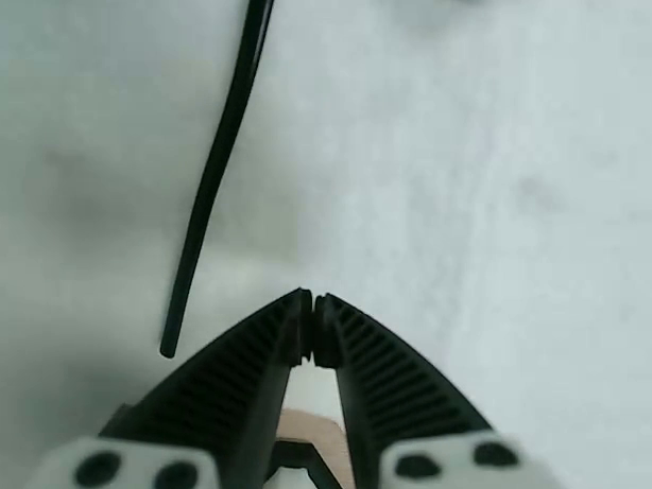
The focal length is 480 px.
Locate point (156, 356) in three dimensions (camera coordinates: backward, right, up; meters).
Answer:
(-0.158, -0.055, -0.037)

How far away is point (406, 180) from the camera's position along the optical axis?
12.7 centimetres

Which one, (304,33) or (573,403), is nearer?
(304,33)

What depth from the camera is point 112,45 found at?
116 mm

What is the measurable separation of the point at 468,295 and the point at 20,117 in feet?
0.430

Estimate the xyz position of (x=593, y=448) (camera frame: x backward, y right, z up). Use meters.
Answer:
(-0.166, 0.091, -0.070)

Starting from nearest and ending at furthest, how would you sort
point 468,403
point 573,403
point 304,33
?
1. point 468,403
2. point 304,33
3. point 573,403

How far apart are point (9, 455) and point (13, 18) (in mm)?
157

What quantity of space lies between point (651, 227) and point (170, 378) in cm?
12.7

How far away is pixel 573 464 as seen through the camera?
16.9cm

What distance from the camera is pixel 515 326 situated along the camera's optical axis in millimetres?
146

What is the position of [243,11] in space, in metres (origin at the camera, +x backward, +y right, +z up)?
(-0.111, -0.019, 0.054)

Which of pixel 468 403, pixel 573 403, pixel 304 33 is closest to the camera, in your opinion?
pixel 468 403

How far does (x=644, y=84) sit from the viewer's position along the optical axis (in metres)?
0.114

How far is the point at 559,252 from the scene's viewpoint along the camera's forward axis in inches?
5.30

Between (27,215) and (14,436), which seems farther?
(14,436)

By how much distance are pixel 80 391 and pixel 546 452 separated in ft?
0.530

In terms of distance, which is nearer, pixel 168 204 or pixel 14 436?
pixel 168 204

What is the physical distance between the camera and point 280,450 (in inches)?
6.90

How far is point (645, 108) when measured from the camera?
117 mm

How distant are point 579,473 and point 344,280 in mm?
113

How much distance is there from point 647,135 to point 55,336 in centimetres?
17.9

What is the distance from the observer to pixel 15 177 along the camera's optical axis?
13.2cm
